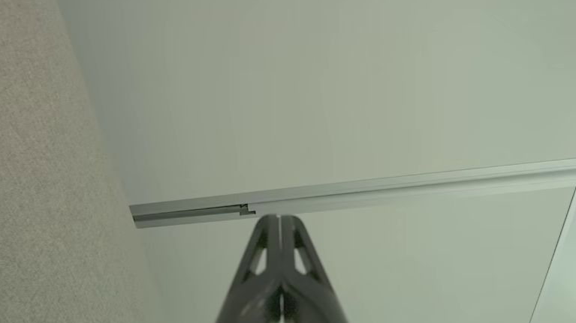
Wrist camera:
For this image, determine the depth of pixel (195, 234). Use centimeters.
81.3 centimeters
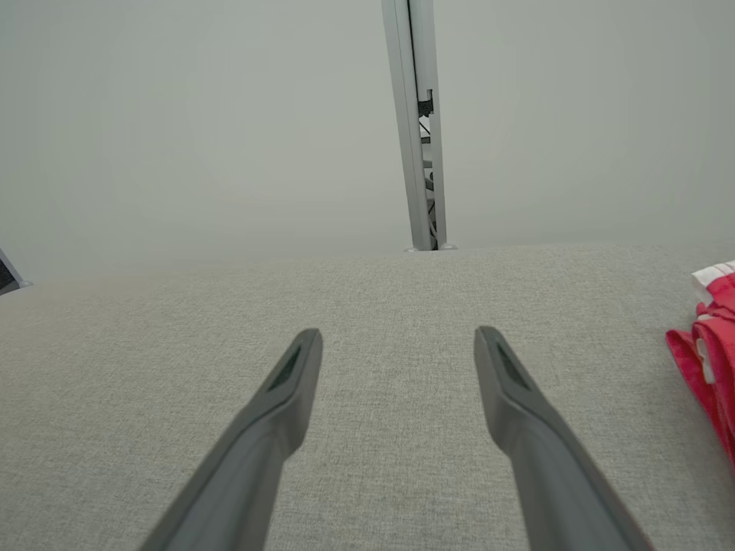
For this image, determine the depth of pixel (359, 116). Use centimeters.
65.1 centimeters
